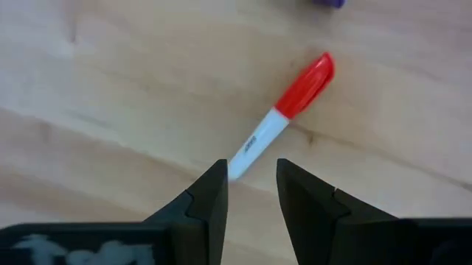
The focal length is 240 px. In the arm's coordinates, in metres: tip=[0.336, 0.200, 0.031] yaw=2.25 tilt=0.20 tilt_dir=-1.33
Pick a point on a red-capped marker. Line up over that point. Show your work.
Red-capped marker: at (283, 112)
Going straight down, the gripper lands at: (262, 152)
Error right in the picture ≈ 0.010 m
Error up in the picture ≈ 0.022 m
Picture right, in the arm's axes = (cos(yaw), sin(yaw)) = (cos(2.25), sin(2.25)) = (-0.628, 0.778)
Picture up, in the arm's axes = (-sin(yaw), cos(yaw)) = (-0.778, -0.628)
Move = error right · picture right + error up · picture up = 0.010 · (-0.628, 0.778) + 0.022 · (-0.778, -0.628) = (-0.023, -0.006) m
Goal = tip + move = (0.336, 0.200) + (-0.023, -0.006) = (0.313, 0.194) m
Distance to move = √((-0.023)² + (-0.006)²) = 0.024 m
Lined up before moving (within 0.02 m)? 0.024 ≥ 0.02, so no
